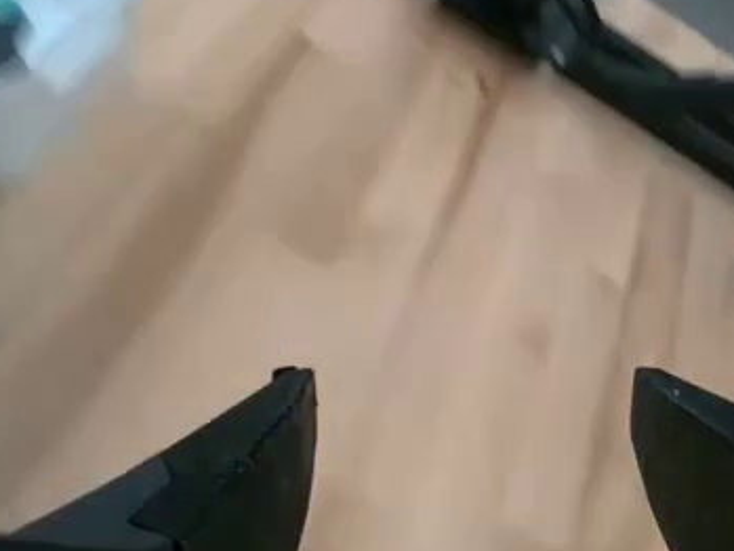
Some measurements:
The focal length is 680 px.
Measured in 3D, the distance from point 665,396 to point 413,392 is 27.7 cm.
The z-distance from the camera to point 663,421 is 9.0 cm.
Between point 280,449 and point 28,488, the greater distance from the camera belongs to point 28,488.
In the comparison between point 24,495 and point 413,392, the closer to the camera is point 24,495.
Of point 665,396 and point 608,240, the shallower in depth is point 665,396.
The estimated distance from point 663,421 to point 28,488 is 26.9 cm.
